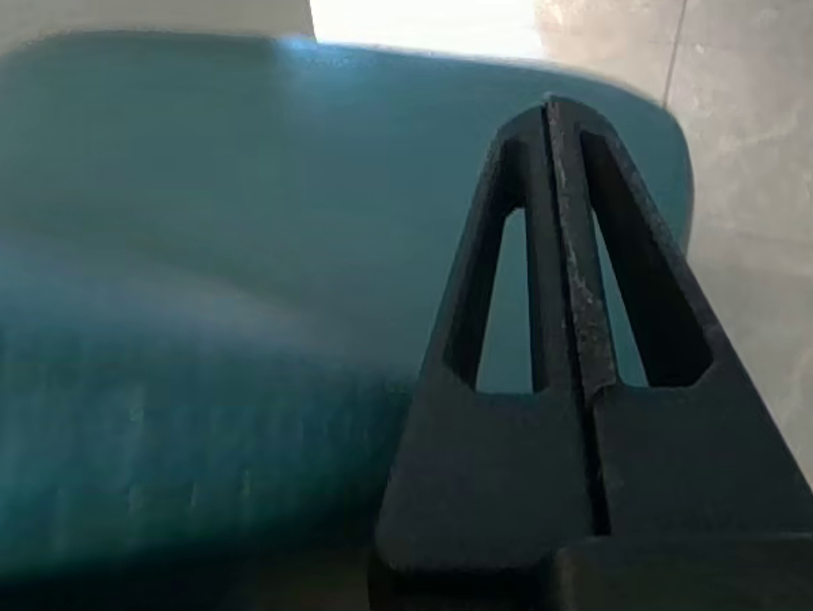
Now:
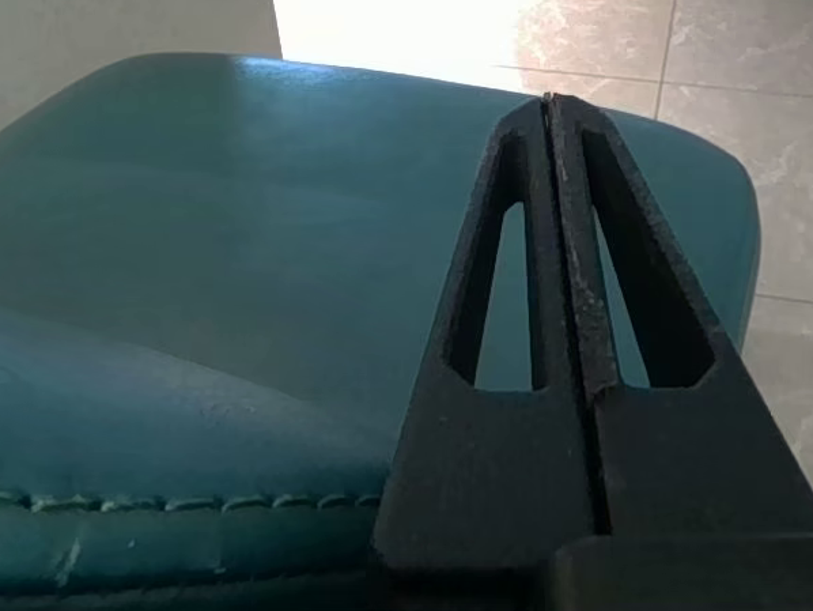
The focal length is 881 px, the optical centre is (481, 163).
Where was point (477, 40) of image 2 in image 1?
[497, 0]
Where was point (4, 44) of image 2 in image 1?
out of view
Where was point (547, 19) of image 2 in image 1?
out of view
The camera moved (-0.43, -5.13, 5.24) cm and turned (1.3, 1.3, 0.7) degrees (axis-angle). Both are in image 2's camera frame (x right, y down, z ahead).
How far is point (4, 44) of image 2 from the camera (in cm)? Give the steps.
In image 1: out of view, so can't triangulate
Depth ≈ 70.3 cm
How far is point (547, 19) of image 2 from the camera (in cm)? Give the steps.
In image 1: out of view, so can't triangulate
Depth ≈ 194.3 cm
